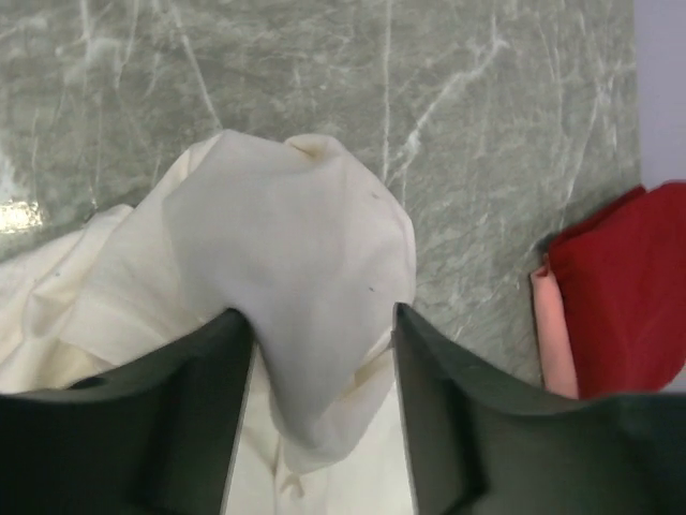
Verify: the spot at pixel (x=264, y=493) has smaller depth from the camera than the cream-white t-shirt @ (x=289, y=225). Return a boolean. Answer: false
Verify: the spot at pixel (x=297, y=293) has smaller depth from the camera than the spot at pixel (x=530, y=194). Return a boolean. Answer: true
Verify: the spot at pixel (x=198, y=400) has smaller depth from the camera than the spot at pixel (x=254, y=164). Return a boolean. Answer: true
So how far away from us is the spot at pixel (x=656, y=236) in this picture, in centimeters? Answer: ~44.1 centimetres
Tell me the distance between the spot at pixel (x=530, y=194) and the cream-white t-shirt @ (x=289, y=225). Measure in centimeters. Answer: ~31.9 centimetres
